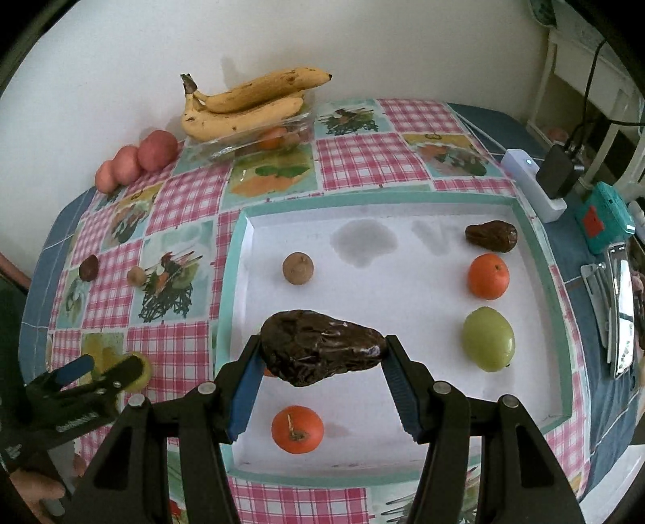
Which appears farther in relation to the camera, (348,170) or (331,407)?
(348,170)

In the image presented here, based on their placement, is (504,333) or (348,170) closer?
(504,333)

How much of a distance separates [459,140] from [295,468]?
1.466 feet

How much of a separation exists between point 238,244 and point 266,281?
1.69 inches

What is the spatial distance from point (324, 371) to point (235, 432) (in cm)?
4.7

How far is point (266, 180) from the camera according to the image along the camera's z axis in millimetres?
274

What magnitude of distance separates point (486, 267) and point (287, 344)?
0.164 metres

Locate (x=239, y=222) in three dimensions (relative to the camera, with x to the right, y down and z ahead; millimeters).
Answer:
(-76, -50, 216)

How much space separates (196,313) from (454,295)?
237 mm

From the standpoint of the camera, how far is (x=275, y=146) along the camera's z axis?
0.300m

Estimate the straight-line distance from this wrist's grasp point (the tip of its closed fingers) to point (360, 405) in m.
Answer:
0.074

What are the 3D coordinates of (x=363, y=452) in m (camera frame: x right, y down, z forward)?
(0.032, 0.131, 0.149)

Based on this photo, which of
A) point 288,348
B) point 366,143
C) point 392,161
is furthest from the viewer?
point 366,143

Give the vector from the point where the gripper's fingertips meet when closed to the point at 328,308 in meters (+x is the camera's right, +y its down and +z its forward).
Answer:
(0.005, -0.011, 0.071)

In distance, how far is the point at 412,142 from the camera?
29.1 centimetres

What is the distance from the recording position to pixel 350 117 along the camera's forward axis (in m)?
0.333

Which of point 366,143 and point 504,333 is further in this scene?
point 366,143

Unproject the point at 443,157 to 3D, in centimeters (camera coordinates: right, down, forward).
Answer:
(15.6, -15.3, 26.2)

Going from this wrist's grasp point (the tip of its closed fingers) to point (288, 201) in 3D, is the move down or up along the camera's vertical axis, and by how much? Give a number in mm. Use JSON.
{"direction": "up", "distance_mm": 105}

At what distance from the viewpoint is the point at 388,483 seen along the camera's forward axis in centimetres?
12.2

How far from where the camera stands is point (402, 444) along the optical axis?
147mm

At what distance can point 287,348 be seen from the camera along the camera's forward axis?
0.330ft

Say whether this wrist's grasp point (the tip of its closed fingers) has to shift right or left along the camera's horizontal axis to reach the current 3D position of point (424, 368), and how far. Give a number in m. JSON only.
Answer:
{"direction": "right", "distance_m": 0.039}

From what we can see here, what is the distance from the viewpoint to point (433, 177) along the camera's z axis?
24.4 cm

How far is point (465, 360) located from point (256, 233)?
0.226 meters

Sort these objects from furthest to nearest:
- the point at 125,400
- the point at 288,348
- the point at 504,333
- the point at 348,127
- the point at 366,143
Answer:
1. the point at 348,127
2. the point at 366,143
3. the point at 125,400
4. the point at 504,333
5. the point at 288,348

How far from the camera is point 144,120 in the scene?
1.068 feet
